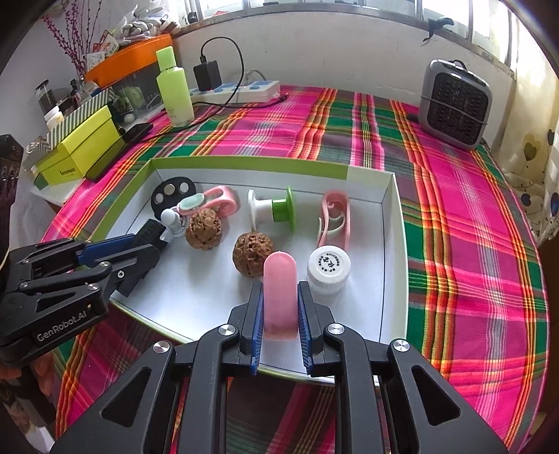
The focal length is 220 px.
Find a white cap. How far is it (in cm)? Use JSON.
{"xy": [329, 267], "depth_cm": 12.4}
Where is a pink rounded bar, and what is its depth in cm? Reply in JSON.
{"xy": [280, 293], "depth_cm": 10.6}
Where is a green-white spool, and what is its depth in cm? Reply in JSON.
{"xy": [276, 210], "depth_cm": 14.6}
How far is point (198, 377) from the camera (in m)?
0.053
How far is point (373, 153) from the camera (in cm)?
21.5
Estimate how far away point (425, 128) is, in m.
0.249
